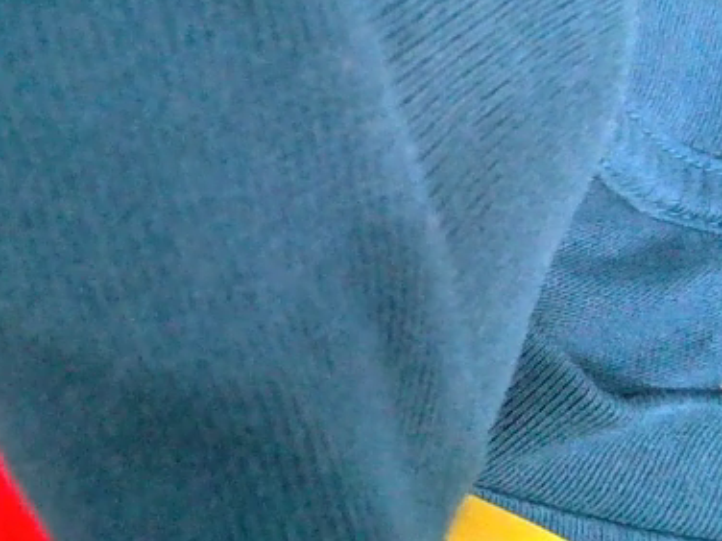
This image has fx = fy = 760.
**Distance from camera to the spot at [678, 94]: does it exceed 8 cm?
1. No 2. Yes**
2.

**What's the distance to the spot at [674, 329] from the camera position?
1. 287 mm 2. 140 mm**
2.

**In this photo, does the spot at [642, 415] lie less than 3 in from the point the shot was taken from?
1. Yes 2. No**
2.

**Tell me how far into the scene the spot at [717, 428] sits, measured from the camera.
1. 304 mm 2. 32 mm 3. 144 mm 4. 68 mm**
3.

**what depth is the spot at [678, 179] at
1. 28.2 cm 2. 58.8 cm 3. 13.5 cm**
3.

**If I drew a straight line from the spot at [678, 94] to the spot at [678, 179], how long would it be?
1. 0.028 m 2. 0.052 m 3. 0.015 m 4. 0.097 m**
3.

